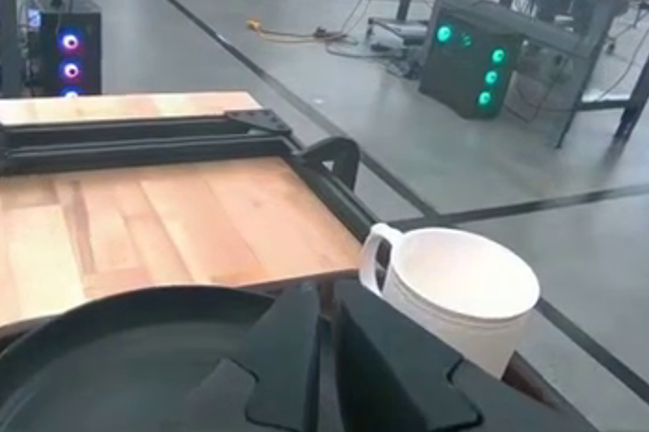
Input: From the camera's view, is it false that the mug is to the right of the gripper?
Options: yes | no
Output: no
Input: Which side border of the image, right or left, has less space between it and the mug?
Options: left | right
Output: right
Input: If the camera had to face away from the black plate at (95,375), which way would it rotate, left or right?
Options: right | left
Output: right
